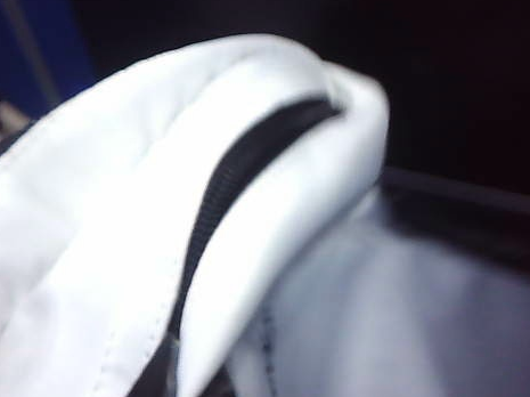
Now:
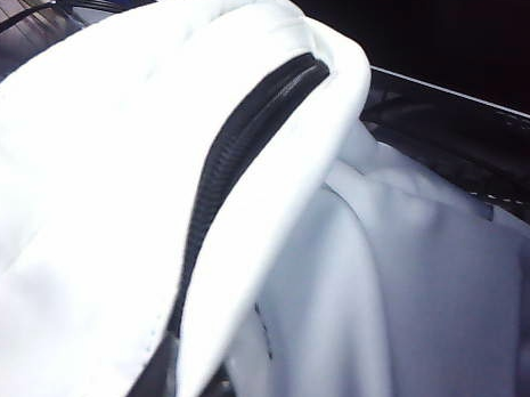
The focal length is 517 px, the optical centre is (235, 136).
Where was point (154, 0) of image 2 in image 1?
hidden
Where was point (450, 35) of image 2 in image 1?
[434, 127]
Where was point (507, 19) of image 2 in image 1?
[487, 107]
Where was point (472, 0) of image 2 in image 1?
[449, 93]
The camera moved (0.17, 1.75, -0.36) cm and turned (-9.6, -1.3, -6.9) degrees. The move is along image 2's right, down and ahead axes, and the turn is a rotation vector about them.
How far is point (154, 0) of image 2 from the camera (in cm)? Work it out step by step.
Match in image 1: hidden, so can't triangulate
Depth by eye ≈ 44.7 cm
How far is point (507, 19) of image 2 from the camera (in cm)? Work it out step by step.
Match in image 1: (487, 107)
Lens distortion: small
With the camera's turn undone = (487, 107) rotated by (9.6, 1.3, 6.9) degrees = (514, 50)
Disparity in y = 50 - 19 = 31 px
Pixels from centre = 50 - 136 = -86 px
Depth = (focal length · move down - pixels from centre · move ahead) / disparity = (517 · 1.75 - (-86) · (-0.36)) / 31 = (904.75 - 30.96) / 31 = 873.79 / 31 = 28.2 cm
